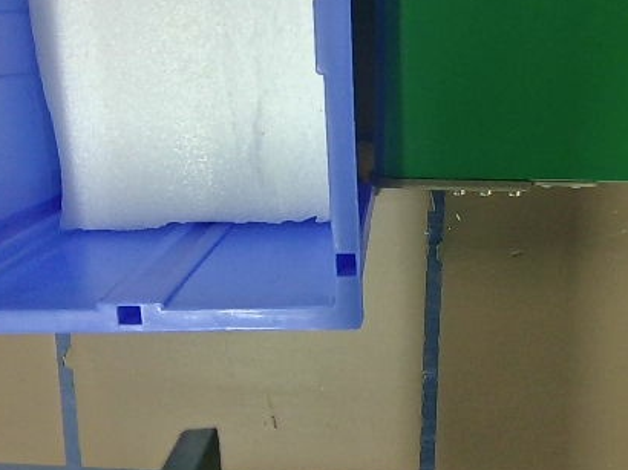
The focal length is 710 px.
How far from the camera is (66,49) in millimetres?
397

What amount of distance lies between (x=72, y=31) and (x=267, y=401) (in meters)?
0.259

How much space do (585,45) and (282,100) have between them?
16.2 centimetres

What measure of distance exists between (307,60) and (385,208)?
0.106m

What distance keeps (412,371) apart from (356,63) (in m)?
0.207

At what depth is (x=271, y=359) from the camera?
1.557 feet

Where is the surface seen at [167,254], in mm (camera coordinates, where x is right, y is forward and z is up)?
(-77, 384, -10)

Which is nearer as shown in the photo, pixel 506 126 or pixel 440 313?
pixel 506 126

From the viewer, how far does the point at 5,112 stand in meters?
0.380

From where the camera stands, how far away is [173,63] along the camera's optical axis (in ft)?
1.284

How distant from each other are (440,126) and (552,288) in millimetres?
153

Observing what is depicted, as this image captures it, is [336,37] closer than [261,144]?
Yes

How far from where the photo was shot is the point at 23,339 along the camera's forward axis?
0.492 meters

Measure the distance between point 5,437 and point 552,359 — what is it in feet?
1.222

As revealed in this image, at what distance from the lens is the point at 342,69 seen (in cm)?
27.8

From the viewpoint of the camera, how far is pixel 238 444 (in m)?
0.495

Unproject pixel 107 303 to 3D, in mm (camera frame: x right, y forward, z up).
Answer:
(-89, 322, -30)

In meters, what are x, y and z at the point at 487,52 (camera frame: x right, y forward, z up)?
(0.084, 0.334, 0.088)

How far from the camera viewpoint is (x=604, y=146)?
33.8cm

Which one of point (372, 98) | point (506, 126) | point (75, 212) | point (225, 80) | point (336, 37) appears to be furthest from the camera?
point (75, 212)

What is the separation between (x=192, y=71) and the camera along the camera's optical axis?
39.1 cm

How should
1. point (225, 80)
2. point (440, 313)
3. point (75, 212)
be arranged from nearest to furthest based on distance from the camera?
point (225, 80) → point (75, 212) → point (440, 313)

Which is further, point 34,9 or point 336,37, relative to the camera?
point 34,9
